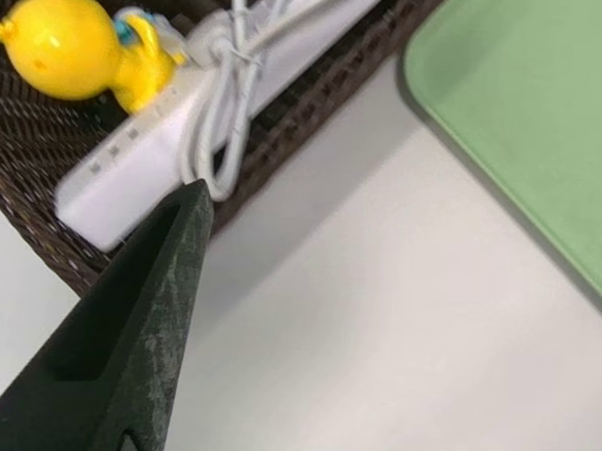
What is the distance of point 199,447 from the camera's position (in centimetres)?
40.7

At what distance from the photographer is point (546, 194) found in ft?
1.044

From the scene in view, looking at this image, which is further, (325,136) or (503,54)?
(325,136)

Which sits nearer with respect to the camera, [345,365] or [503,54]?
[503,54]

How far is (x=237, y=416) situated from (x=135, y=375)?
332 millimetres

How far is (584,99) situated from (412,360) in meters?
0.186

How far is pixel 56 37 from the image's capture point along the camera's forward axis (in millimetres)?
303

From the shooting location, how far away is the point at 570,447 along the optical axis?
31.2 centimetres

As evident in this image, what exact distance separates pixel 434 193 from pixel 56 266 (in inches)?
8.62

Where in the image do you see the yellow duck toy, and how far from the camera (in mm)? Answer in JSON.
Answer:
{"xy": [64, 48], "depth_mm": 305}

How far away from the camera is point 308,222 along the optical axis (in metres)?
0.380

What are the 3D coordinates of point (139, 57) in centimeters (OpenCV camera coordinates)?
(-9.3, -9.8, 34.6)

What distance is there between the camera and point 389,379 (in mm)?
355

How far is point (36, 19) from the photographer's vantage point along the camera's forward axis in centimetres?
30.1

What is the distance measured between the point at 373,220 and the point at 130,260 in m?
0.273

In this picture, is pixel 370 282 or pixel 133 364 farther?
pixel 370 282

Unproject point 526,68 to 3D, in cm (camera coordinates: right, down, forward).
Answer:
(13.4, -9.3, 32.5)

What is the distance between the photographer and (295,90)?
0.341m

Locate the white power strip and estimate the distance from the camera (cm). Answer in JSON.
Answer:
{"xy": [153, 150], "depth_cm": 30.9}
